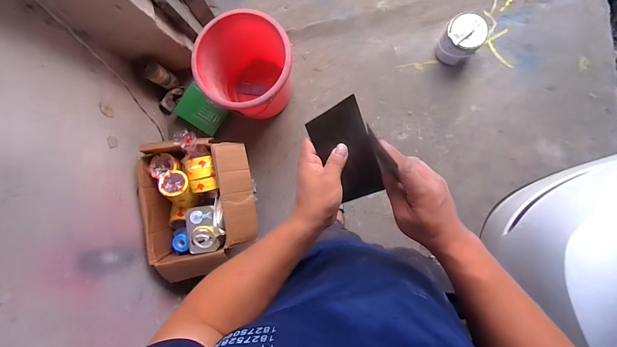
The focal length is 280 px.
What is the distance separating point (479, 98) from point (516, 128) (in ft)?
0.727

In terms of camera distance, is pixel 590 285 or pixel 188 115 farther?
pixel 188 115

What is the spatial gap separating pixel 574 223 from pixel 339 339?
695 mm

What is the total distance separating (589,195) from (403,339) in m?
0.717

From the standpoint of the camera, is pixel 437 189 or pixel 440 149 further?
pixel 440 149

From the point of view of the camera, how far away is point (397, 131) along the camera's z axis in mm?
1399

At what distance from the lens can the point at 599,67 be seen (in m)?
1.347

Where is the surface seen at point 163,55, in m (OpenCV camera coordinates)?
(-0.675, -0.548, 1.325)

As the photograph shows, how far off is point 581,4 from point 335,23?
3.844 feet

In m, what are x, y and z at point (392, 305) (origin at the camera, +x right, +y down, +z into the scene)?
(0.089, 0.140, 0.302)

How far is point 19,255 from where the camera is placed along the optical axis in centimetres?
65.3

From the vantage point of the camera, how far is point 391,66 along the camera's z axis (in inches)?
54.38

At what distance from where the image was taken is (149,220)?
106.4cm

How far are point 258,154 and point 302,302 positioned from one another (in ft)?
3.808

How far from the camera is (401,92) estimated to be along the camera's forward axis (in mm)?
1391

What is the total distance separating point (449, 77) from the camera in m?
1.364

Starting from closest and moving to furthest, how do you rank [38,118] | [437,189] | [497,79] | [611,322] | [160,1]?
[437,189] < [611,322] < [38,118] < [160,1] < [497,79]

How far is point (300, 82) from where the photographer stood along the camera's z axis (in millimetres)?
1407

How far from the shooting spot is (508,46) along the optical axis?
134.4cm

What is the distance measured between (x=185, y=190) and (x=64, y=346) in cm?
52.9

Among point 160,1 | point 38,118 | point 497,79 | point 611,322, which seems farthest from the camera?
point 497,79

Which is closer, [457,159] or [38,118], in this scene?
[38,118]

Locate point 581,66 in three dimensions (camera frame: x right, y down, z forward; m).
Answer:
(1.279, -0.501, 1.335)
